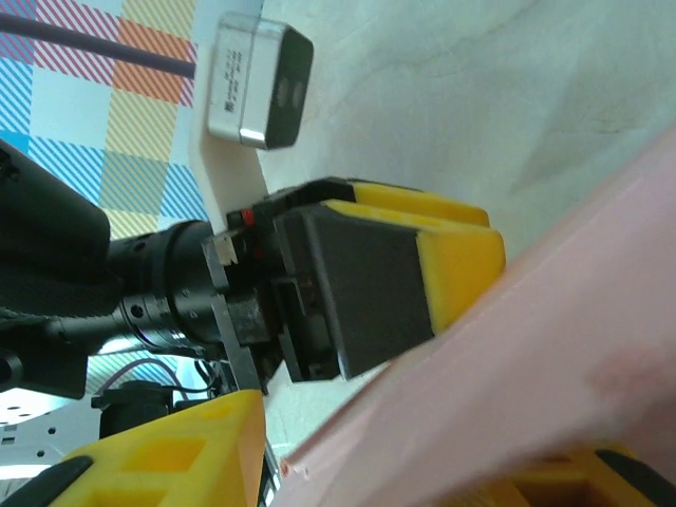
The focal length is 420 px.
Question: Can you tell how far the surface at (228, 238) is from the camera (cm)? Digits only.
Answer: 13.7

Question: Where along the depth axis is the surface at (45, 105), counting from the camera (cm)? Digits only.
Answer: 53.1

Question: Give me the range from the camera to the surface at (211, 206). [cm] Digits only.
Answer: 15.3

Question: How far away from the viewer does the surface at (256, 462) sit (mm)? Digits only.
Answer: 86

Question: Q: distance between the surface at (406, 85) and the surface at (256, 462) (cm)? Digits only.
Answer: 25.0

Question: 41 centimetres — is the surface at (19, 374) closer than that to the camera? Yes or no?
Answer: yes

